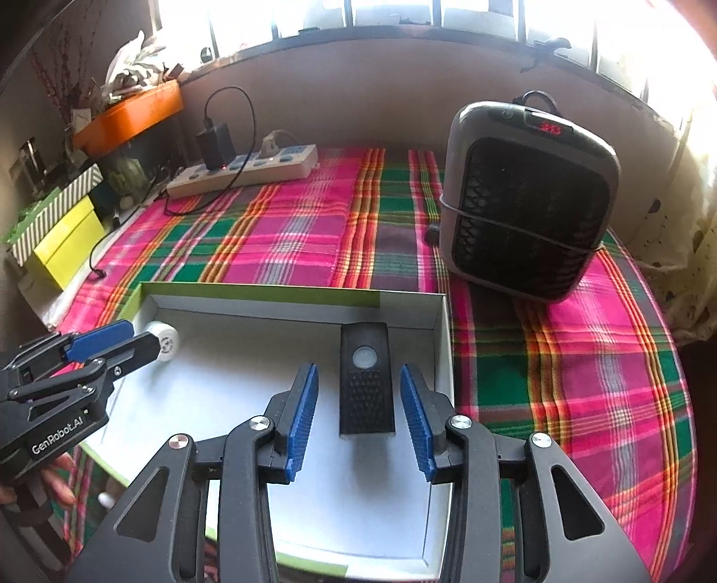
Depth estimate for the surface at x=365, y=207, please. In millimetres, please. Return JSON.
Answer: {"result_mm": 278}
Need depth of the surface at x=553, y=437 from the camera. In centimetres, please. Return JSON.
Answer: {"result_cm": 11.9}
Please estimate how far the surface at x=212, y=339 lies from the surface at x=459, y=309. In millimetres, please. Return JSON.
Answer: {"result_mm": 179}
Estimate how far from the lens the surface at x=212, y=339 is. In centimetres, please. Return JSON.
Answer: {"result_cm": 18.1}
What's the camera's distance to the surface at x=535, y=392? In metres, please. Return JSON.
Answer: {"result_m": 0.140}
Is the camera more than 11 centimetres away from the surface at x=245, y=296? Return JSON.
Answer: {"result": true}
